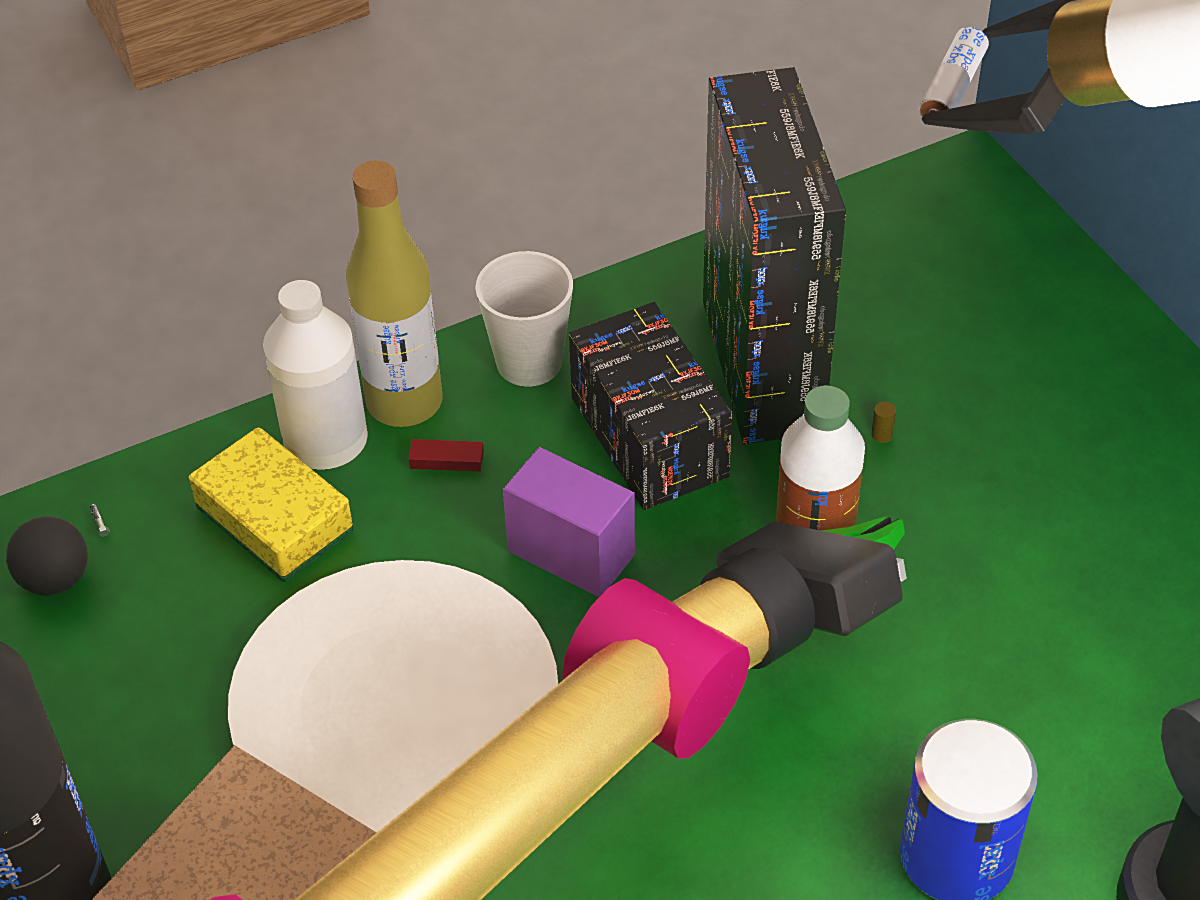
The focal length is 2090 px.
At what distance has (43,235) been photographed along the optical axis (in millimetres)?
2684

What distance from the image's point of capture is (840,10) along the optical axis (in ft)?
9.69

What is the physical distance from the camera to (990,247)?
172.1cm

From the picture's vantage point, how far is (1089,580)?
1.50 m

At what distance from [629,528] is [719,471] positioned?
0.10 meters

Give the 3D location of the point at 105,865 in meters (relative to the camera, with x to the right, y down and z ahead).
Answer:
(-0.316, 0.266, 1.335)

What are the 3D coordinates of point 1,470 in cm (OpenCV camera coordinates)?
(-69.5, 2.4, 242.6)

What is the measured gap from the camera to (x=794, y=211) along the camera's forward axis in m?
1.42

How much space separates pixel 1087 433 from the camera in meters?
1.59

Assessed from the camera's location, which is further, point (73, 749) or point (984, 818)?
point (73, 749)

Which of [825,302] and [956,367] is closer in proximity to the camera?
[825,302]

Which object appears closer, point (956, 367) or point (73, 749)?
point (73, 749)

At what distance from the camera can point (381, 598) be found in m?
1.49

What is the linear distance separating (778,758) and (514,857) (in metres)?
0.34

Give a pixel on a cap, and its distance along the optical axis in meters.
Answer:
(883, 422), 1.567 meters

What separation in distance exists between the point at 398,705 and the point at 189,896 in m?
0.23

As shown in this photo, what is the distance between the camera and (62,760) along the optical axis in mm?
1233

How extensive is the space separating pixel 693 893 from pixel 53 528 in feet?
1.70

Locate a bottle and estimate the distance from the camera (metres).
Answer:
(314, 379), 1.503 metres
